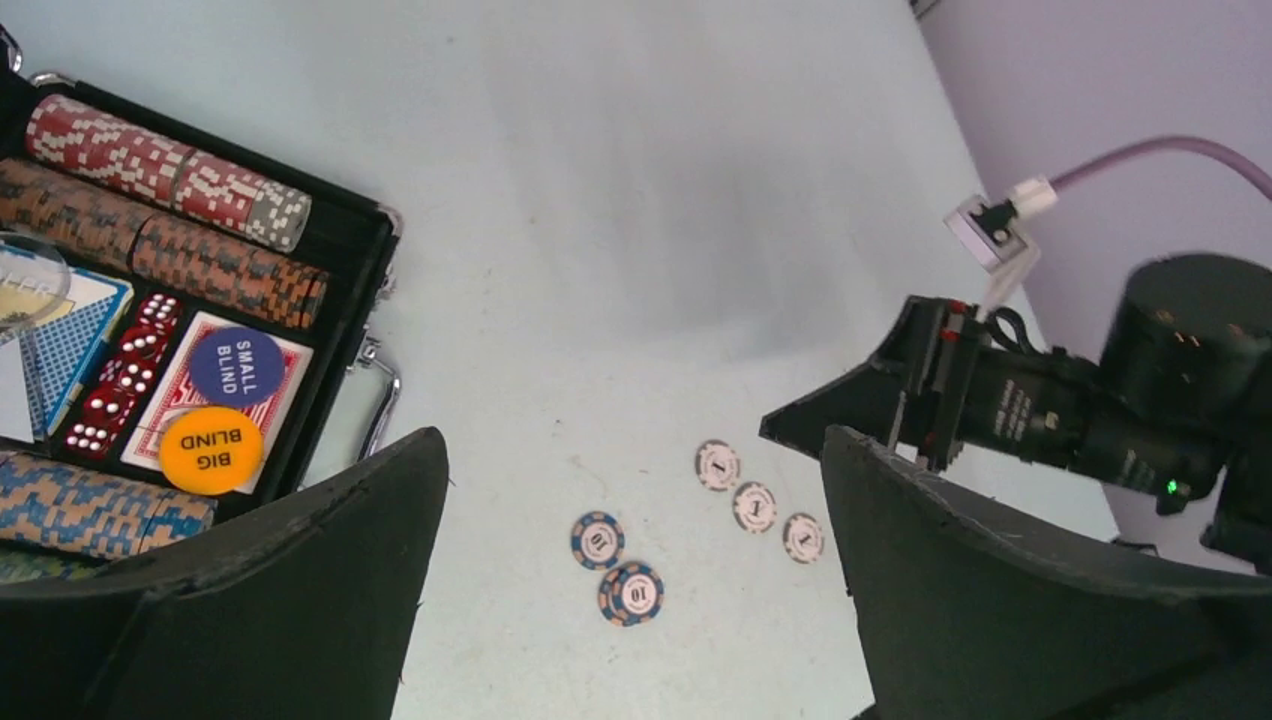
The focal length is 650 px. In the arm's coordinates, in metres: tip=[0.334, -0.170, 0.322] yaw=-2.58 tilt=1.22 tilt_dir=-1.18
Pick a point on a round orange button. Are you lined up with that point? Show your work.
Round orange button: at (213, 443)
Where the gripper would land if lowered vertically: (436, 517)
Gap right in the image ≈ -0.127 m
Gap up in the image ≈ 0.035 m
Image right, in the arm's axes = (cos(yaw), sin(yaw)) = (cos(-2.58), sin(-2.58)) = (-0.846, -0.533)
Image up, in the arm's axes = (-sin(yaw), cos(yaw)) = (0.533, -0.846)
Move = gap right × image right + gap up × image up = -0.127 × (-0.846, -0.533) + 0.035 × (0.533, -0.846) = (0.126, 0.038) m
New position = tip + move = (0.334, -0.170) + (0.126, 0.038) = (0.460, -0.132) m
Length of the move = √(0.126² + 0.038²) = 0.132 m
Lined up (within 0.02 m)? 0.132 ≥ 0.02, so no
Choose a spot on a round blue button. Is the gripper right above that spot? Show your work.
Round blue button: at (236, 359)
Where the gripper would land if lowered vertically: (436, 517)
Gap right in the image ≈ -0.123 m
Gap up in the image ≈ 0.084 m
Image right, in the arm's axes = (cos(yaw), sin(yaw)) = (cos(-2.58), sin(-2.58)) = (-0.846, -0.533)
Image up, in the arm's axes = (-sin(yaw), cos(yaw)) = (0.533, -0.846)
Move = gap right × image right + gap up × image up = -0.123 × (-0.846, -0.533) + 0.084 × (0.533, -0.846) = (0.149, -0.006) m
New position = tip + move = (0.334, -0.170) + (0.149, -0.006) = (0.483, -0.176) m
Length of the move = √(0.149² + (-0.006)²) = 0.149 m
Lined up (within 0.02 m)? 0.149 ≥ 0.02, so no
